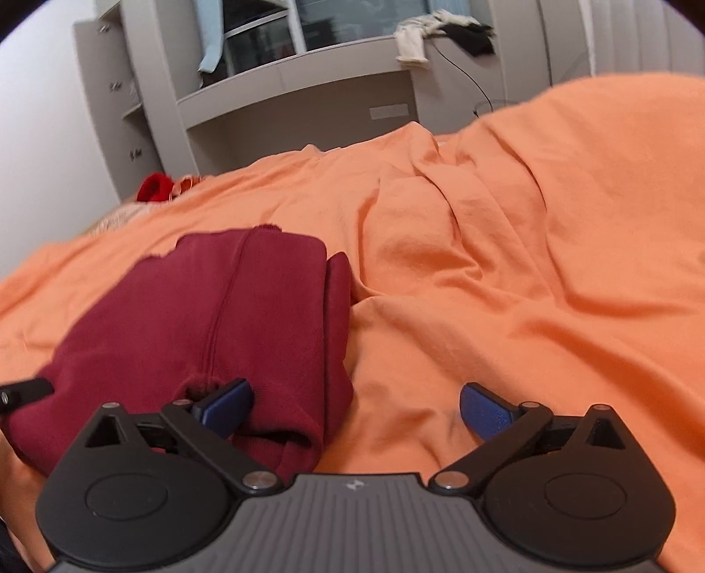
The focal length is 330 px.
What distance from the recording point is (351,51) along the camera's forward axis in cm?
126.4

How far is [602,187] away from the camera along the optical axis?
22.6 cm

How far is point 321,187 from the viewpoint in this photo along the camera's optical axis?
1.455 ft

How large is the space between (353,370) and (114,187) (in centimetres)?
233.4

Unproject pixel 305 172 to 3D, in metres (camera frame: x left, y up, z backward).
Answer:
(0.092, 0.242, -0.536)

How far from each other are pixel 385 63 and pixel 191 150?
1262mm

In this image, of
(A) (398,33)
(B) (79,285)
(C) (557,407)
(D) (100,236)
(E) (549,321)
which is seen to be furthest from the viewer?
(A) (398,33)

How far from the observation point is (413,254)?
0.259 meters

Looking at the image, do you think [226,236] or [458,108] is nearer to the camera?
[226,236]

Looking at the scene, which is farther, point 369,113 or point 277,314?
point 369,113

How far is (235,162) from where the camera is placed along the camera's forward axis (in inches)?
83.87

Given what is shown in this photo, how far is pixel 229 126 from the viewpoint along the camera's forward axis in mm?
2005

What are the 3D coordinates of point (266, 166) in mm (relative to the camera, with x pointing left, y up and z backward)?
(339, 529, -1096)

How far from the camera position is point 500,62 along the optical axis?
1167 millimetres

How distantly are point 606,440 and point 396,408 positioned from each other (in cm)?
10.4

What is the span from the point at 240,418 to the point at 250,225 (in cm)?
31.5

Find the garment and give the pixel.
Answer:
[198,318]

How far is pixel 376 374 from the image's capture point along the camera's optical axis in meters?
0.175
